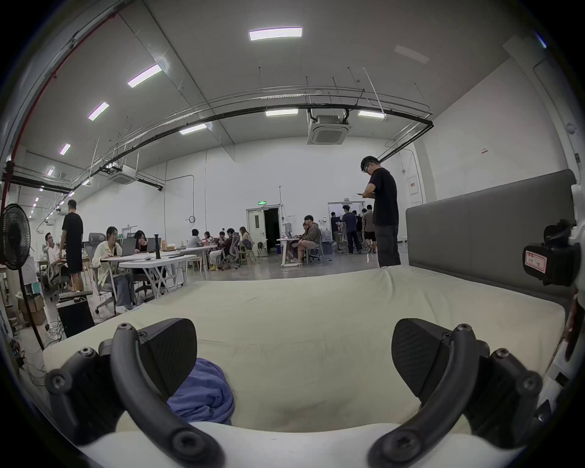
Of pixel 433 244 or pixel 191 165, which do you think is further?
pixel 191 165

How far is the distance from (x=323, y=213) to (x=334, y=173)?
1892 mm

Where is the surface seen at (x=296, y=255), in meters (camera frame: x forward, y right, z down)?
(5.003, 0.109, 0.608)

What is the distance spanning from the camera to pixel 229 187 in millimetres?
7260

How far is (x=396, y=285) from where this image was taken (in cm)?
90.5

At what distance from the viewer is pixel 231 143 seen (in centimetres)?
679.8

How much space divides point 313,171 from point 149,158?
331.59 inches

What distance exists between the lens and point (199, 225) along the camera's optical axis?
7.20m

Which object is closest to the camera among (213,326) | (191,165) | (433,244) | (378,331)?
(378,331)

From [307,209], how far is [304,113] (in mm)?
3945

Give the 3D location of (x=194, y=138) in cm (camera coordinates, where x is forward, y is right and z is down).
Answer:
(606.8, -430.2, -419.6)

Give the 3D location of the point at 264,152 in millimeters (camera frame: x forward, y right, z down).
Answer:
(7283, -1312, -3724)

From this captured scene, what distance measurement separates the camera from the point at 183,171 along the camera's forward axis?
7.22m

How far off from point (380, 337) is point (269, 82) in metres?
5.80

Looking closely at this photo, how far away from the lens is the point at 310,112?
348.8 centimetres

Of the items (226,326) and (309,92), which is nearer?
(226,326)

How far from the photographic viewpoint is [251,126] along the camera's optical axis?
6.14 metres

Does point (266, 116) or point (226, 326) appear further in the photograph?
point (266, 116)

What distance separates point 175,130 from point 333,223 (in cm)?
657.5

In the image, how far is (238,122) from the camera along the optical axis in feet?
18.78

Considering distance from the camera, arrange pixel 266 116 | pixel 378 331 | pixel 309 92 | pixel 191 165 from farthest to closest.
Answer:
pixel 191 165 → pixel 266 116 → pixel 309 92 → pixel 378 331

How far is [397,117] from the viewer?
5.21 m

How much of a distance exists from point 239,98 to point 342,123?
3.24m
